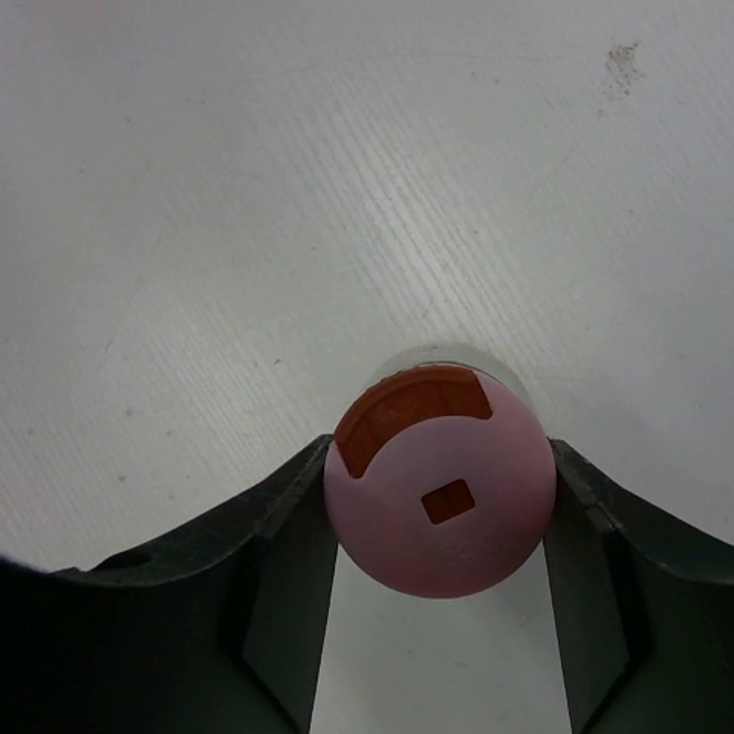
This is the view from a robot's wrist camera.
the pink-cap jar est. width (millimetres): 47
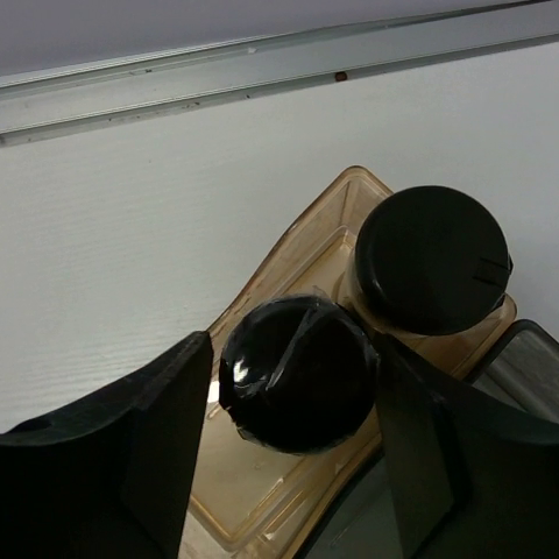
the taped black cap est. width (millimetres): 39
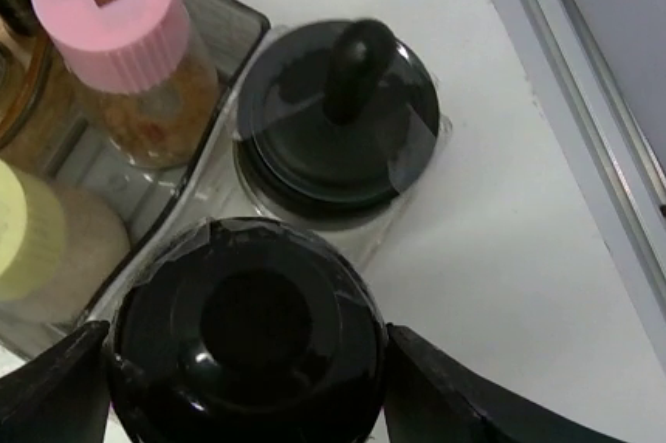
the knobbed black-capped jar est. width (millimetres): 61
